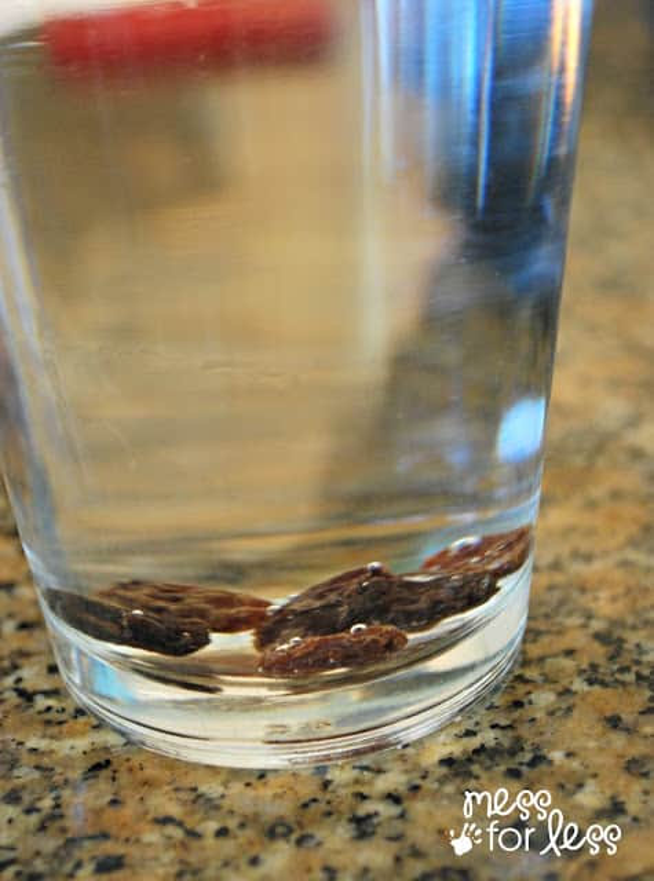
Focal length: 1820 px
Along its longest axis, the thick glass bottom measures 2 in.
